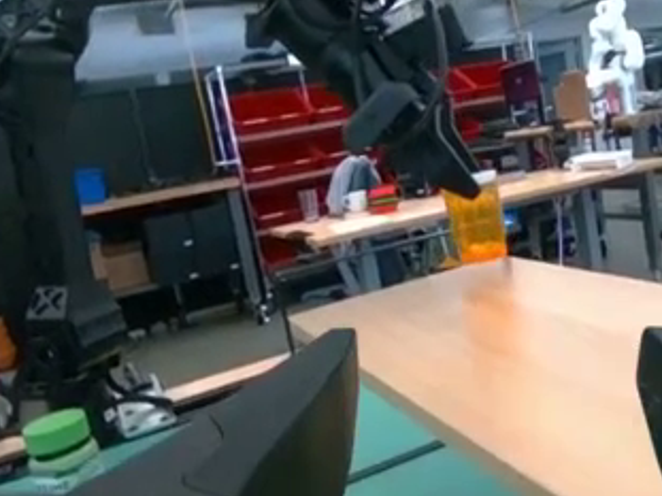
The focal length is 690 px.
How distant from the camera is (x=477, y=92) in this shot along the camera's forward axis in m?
4.795

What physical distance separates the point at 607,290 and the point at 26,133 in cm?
51.3

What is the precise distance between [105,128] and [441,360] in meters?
4.211

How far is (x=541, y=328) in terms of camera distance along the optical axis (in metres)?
0.374

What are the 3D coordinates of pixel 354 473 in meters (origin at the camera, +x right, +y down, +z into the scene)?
(0.021, 0.184, 0.568)

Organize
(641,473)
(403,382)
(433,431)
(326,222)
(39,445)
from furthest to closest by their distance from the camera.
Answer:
(326,222) > (39,445) > (403,382) > (433,431) > (641,473)

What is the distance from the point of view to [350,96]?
52.2cm

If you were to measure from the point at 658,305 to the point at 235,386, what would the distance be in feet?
1.785

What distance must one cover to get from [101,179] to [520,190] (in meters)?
2.545

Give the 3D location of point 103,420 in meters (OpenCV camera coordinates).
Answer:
(-0.222, 0.171, 0.723)

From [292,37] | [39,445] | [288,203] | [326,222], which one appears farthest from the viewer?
[288,203]

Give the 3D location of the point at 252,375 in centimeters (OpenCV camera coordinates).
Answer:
(-8.9, 15.0, 83.2)

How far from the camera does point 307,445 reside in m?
0.079

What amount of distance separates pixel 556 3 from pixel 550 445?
5618 millimetres

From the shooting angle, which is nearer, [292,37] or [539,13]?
[292,37]

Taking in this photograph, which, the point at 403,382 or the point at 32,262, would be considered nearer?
the point at 403,382

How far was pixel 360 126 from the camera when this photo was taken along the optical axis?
460 mm

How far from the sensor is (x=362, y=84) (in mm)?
509

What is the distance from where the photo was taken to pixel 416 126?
0.483 m

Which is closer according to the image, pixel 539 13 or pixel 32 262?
pixel 32 262

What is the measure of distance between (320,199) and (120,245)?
48.28 inches

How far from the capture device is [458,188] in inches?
19.91

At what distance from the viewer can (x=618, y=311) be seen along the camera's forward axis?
0.373 meters
